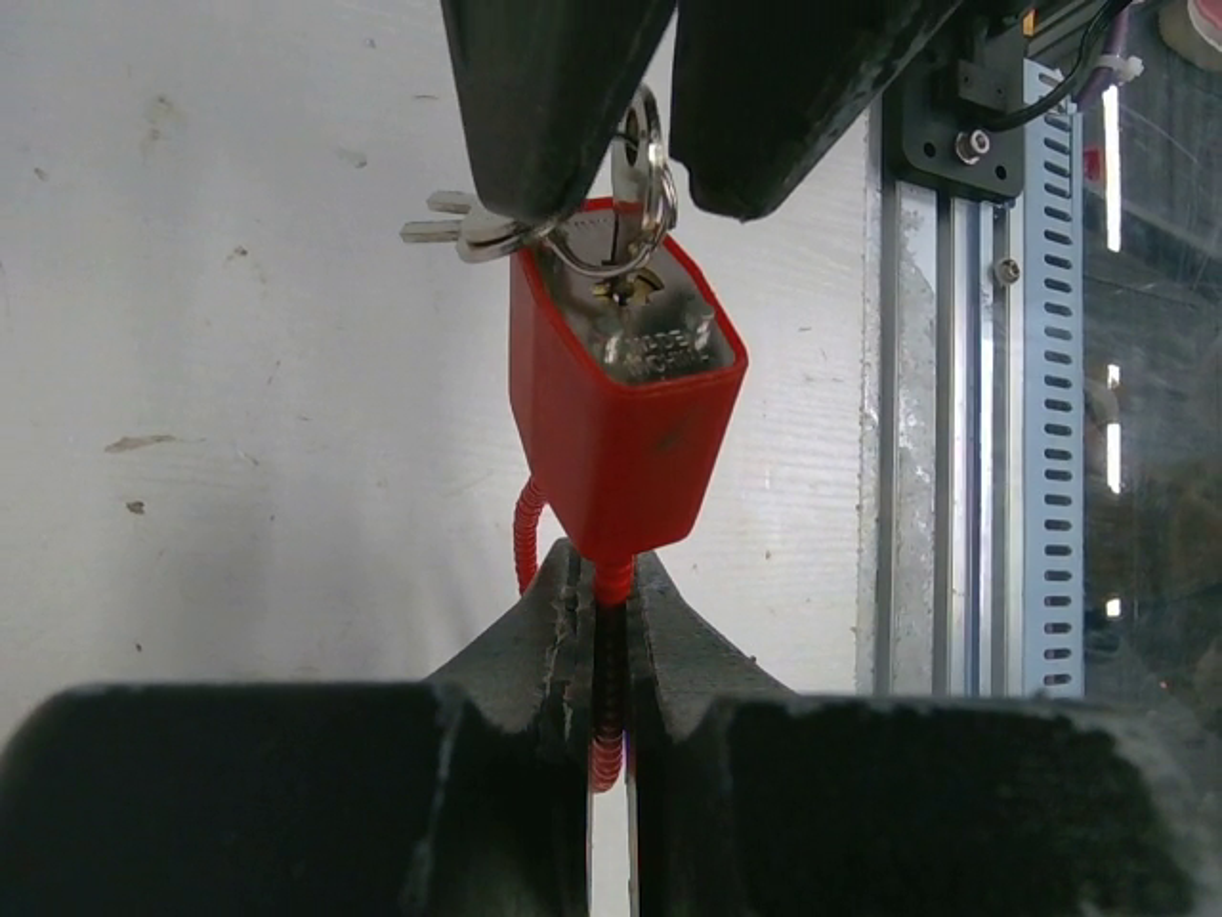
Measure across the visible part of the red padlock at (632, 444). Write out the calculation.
Actual size: about 3.2 cm
Endpoints: (621, 281), (640, 550)
Apparent size = sqrt((640 - 621)^2 + (550 - 281)^2) = 270 px
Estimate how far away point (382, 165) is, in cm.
21.8
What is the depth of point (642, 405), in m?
0.073
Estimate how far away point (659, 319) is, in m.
0.078
